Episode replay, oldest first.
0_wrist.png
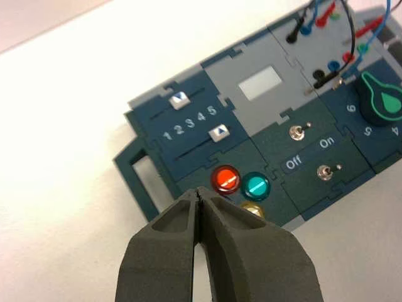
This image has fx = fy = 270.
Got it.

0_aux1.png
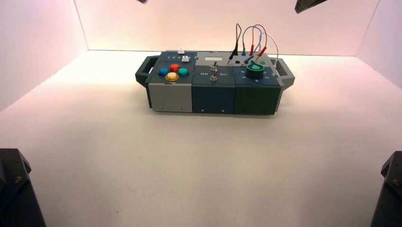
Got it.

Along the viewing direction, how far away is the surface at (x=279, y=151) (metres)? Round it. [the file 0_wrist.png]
0.32
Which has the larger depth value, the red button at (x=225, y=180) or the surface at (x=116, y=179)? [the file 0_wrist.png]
surface at (x=116, y=179)
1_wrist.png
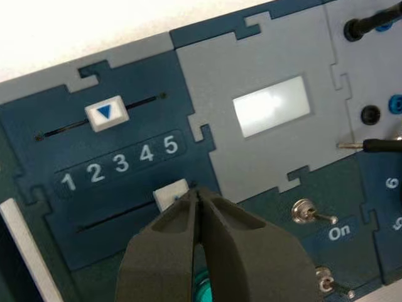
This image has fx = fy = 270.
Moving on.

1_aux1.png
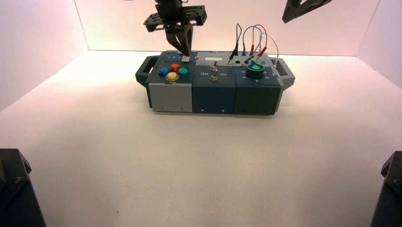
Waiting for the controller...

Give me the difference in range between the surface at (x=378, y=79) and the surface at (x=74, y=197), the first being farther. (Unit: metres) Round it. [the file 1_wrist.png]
0.05
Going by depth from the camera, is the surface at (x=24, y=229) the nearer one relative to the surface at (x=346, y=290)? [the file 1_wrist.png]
yep
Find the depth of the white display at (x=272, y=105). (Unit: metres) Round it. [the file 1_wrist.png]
0.17
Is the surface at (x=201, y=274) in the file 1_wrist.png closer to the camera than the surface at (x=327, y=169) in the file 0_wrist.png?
yep
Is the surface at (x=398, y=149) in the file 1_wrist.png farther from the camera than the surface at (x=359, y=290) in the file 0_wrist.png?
nope
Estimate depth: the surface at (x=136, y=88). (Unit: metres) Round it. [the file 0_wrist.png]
0.40
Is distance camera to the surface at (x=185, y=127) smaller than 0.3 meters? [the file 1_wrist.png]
yep
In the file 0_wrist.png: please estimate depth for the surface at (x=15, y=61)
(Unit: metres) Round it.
0.40
